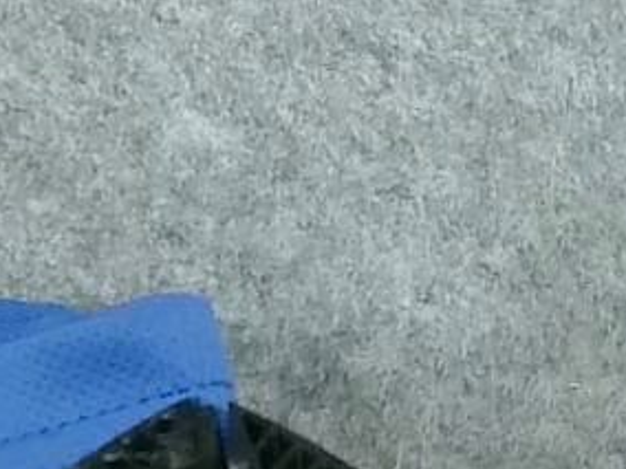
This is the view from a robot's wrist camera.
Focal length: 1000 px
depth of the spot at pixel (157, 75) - 221 millimetres
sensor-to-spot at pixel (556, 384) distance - 228 millimetres
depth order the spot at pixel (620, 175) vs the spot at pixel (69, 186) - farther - The spot at pixel (620, 175)
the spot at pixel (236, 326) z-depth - 210 millimetres
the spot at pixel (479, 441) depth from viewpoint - 219 millimetres
